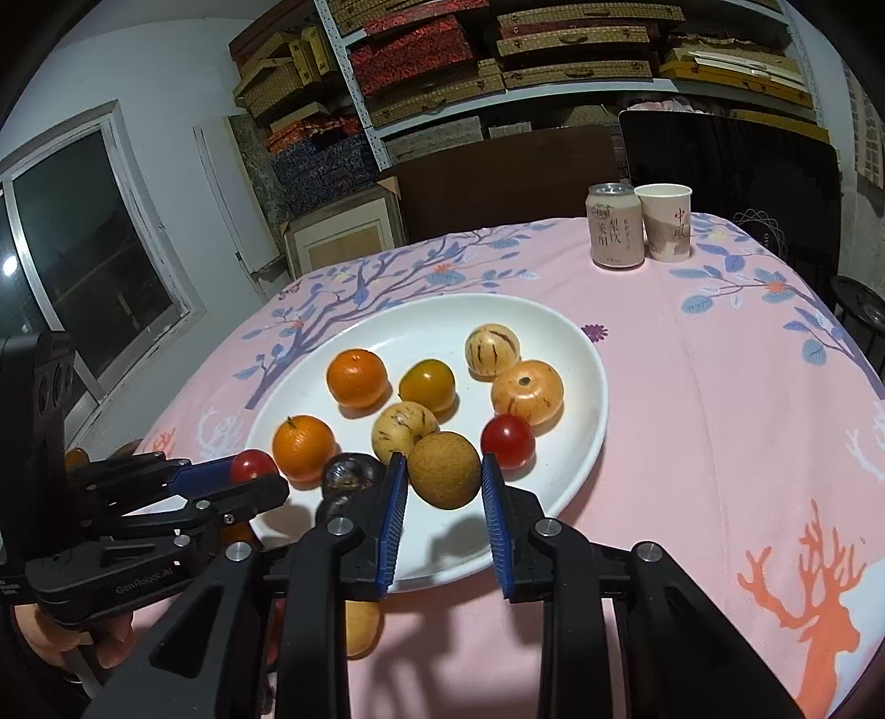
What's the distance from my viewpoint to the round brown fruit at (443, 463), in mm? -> About 112 millimetres.
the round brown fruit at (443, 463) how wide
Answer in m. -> roughly 0.025 metres
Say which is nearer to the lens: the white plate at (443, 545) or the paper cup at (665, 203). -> It looks like the white plate is nearer.
